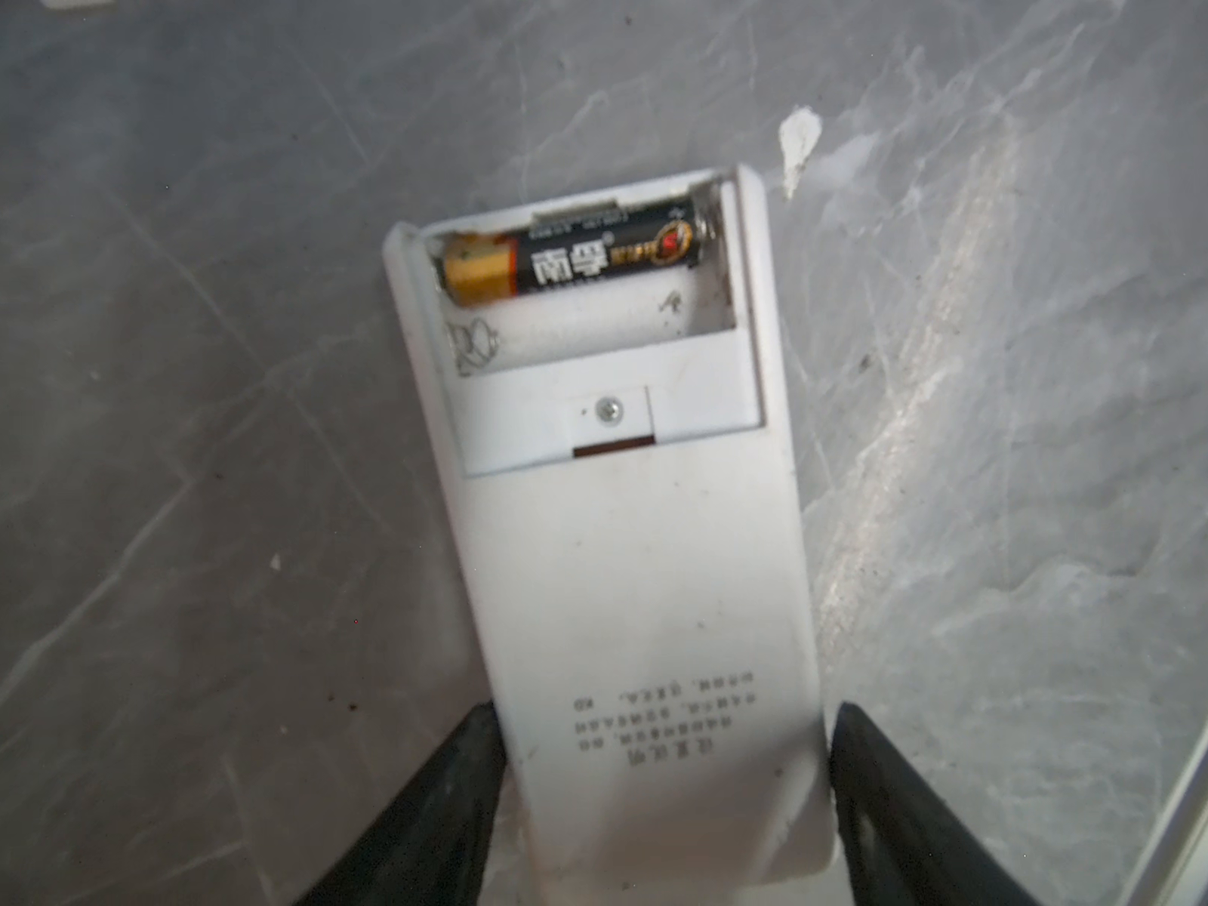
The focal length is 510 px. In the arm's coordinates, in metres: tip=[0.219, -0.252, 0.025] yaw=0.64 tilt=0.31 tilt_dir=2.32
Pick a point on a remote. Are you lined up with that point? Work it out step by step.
Remote: pixel (627, 549)
Where the gripper would land: (663, 737)
Offset right in the picture ~ -0.006 m
Offset up in the picture ~ 0.036 m
Picture right, in the arm's axes = (cos(yaw), sin(yaw)) = (cos(0.64), sin(0.64)) = (0.802, 0.597)
Picture up, in the arm's axes = (-sin(yaw), cos(yaw)) = (-0.597, 0.802)
Move = offset right * picture right + offset up * picture up = -0.006 * (0.802, 0.597) + 0.036 * (-0.597, 0.802) = (-0.026, 0.025) m
Goal = tip + move = (0.219, -0.252) + (-0.026, 0.025) = (0.193, -0.227) m
Length of the move = sqrt((-0.026)**2 + 0.025**2) = 0.036 m
Lined up (within 0.02 m)? 0.036 >= 0.02, so no
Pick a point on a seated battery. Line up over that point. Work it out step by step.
Seated battery: pixel (581, 254)
Where the gripper would land: (663, 737)
Offset right in the picture ~ -0.014 m
Offset up in the picture ~ 0.080 m
Picture right, in the arm's axes = (cos(yaw), sin(yaw)) = (cos(0.64), sin(0.64)) = (0.802, 0.597)
Picture up, in the arm's axes = (-sin(yaw), cos(yaw)) = (-0.597, 0.802)
Move = offset right * picture right + offset up * picture up = -0.014 * (0.802, 0.597) + 0.080 * (-0.597, 0.802) = (-0.059, 0.056) m
Goal = tip + move = (0.219, -0.252) + (-0.059, 0.056) = (0.160, -0.196) m
Length of the move = sqrt((-0.059)**2 + 0.056**2) = 0.081 m
Already lined up (within 0.02 m)? 0.081 >= 0.02, so no
